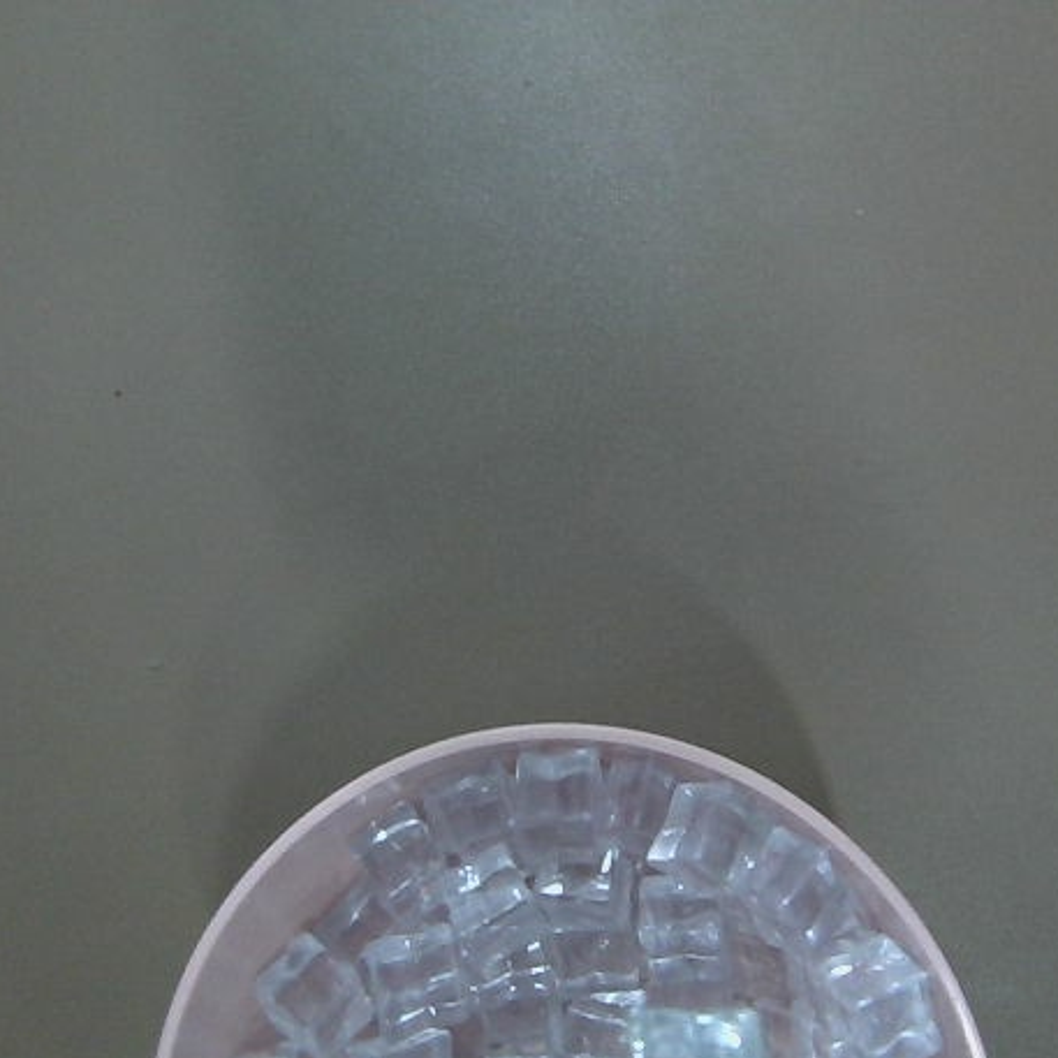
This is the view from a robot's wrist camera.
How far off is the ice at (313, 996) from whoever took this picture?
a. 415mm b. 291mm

b

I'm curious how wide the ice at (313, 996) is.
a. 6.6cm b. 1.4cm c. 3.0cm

c

